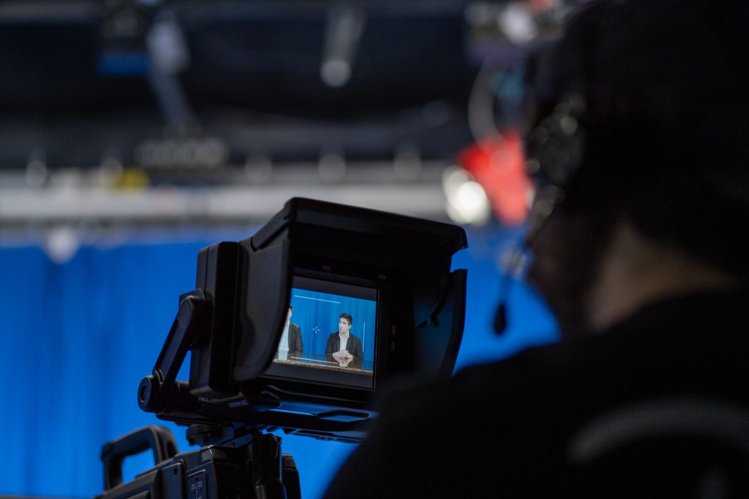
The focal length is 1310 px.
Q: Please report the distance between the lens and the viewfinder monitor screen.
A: ~47.2 in
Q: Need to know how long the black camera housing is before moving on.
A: ~12.8 in
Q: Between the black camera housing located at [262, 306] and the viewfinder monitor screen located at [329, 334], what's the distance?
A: ~3.9 in
